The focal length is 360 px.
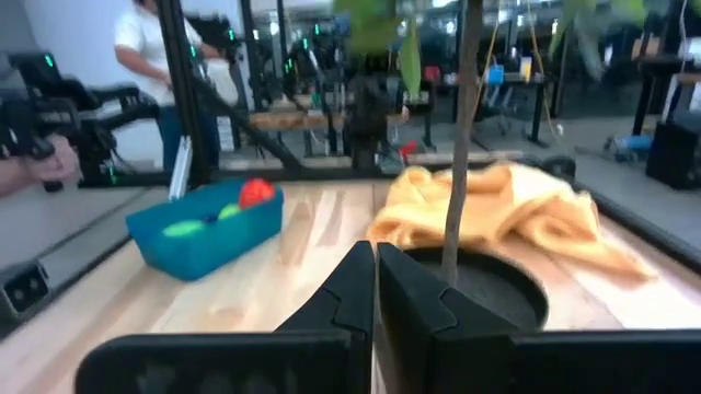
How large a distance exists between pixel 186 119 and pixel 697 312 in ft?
2.700

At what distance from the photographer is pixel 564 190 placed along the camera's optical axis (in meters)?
0.497

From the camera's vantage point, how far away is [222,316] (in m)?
0.372

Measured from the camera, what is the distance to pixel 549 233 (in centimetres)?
46.8

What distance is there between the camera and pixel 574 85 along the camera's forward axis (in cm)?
462.1

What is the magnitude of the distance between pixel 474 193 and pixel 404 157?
24.7 centimetres

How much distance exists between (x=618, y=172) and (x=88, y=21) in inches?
198.66

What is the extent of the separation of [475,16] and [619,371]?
6.70 inches

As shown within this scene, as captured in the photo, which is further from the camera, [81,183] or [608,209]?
[81,183]

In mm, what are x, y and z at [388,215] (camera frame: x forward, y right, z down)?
(511, 58, 27)

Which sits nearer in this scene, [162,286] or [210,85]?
[162,286]

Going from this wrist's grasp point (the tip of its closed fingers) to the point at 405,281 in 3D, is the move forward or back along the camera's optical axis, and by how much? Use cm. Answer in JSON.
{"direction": "back", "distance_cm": 2.9}

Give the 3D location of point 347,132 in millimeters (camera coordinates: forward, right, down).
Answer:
(746, 0, -132)

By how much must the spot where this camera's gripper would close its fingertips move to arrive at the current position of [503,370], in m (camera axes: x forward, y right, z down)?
(-0.068, 0.008, 0.002)

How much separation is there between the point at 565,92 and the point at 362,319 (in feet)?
18.341

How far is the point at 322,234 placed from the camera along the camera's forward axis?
0.538 m

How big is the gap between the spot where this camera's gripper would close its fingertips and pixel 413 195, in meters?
0.493

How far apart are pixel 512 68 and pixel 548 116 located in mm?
1141

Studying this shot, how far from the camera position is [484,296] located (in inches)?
11.11

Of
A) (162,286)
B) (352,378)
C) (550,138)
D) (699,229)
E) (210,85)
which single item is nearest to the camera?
(352,378)

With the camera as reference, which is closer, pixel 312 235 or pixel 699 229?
pixel 312 235

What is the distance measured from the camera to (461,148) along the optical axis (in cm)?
19.7

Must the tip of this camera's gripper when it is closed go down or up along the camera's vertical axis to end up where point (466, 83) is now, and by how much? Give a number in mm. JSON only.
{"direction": "up", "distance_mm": 76}

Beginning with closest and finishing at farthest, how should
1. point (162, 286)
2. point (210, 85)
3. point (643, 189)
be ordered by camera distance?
point (162, 286), point (210, 85), point (643, 189)

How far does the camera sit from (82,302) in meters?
0.404

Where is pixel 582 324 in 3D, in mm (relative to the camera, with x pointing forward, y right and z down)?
(341, 226, 124)

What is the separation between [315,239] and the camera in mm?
527
